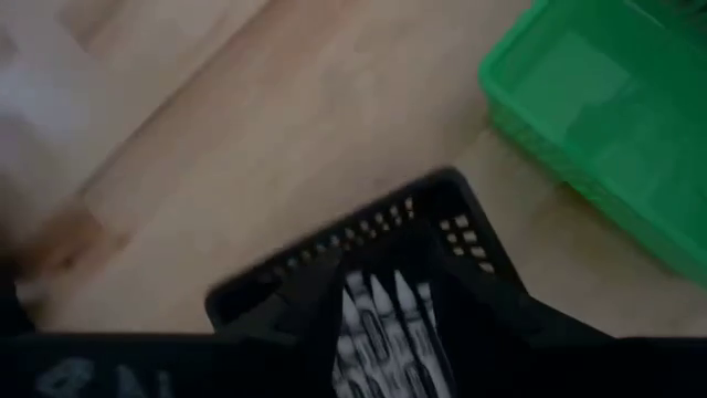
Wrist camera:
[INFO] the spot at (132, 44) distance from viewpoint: 20.9 cm
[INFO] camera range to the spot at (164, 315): 20.1 cm
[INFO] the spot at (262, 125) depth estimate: 20.0 cm
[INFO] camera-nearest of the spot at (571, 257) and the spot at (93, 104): the spot at (571, 257)
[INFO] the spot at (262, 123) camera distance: 20.0 cm
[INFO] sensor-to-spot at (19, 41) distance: 21.7 cm
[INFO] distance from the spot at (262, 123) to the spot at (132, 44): 9.4 cm
